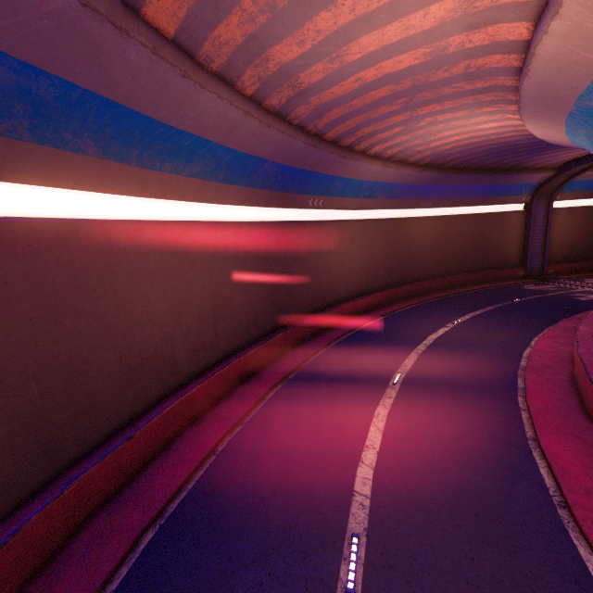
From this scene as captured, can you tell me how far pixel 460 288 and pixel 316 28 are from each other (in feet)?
97.2

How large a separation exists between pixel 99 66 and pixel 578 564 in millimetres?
14205

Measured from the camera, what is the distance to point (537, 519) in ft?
23.0

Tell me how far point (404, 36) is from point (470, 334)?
16303mm

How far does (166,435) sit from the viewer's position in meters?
10.3

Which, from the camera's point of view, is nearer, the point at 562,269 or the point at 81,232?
the point at 81,232

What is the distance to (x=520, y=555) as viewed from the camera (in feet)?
20.6

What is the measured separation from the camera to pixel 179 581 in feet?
20.5

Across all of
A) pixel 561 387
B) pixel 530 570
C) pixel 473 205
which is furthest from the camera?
pixel 473 205

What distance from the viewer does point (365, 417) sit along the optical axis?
36.9 feet

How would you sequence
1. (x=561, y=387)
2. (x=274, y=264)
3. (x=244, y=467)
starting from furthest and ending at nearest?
(x=274, y=264) > (x=561, y=387) > (x=244, y=467)

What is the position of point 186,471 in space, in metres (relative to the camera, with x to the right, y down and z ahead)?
(-3.36, 5.35, 9.08)

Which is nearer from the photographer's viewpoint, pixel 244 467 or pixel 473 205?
pixel 244 467

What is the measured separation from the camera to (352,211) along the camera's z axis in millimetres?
23812

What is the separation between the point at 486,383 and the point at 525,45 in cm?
1193

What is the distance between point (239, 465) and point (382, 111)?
15242 millimetres

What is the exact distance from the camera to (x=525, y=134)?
18172mm

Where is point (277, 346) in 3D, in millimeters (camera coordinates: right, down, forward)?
(-1091, 2847, 17031)

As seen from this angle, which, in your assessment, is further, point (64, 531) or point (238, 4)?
point (64, 531)

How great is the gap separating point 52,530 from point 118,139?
9.74 metres

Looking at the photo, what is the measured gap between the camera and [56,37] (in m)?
5.30

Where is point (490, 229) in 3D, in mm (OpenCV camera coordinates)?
(21380, -7399, 32656)

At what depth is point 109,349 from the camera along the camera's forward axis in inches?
350
